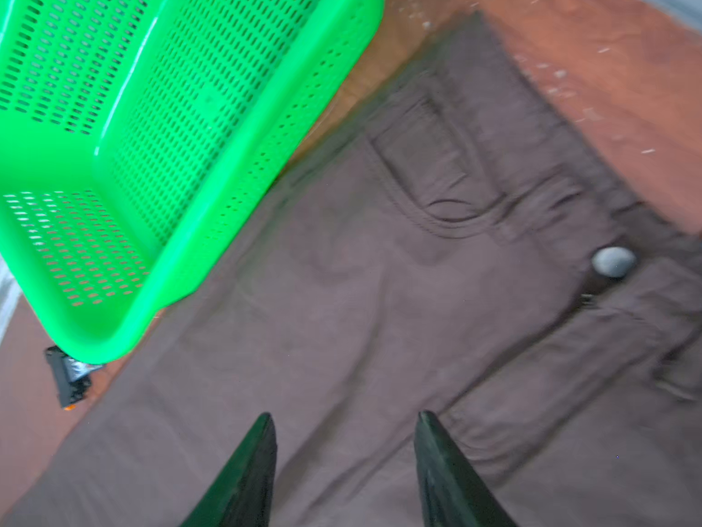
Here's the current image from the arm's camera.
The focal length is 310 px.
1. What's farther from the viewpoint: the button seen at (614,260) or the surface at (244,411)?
The surface at (244,411).
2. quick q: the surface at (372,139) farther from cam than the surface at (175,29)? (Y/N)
N.
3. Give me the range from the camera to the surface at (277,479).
11.4 inches.
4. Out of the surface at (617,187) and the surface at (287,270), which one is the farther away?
The surface at (287,270).
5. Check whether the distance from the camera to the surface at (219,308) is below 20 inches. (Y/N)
Y.
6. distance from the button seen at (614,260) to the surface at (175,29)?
15.8 inches.
